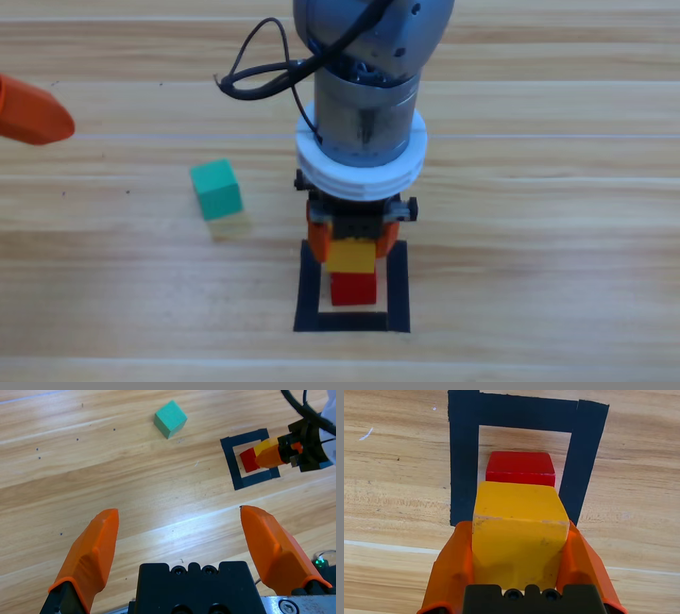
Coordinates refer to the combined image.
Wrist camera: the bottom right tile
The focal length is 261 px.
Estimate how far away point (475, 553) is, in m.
0.120
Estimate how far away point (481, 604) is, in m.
0.075
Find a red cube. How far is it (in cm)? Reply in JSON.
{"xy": [521, 468], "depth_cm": 15.2}
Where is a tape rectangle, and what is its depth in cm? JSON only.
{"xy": [463, 455], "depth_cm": 18.6}
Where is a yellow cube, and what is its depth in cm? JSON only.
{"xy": [519, 531], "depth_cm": 11.4}
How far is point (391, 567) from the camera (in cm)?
24.3
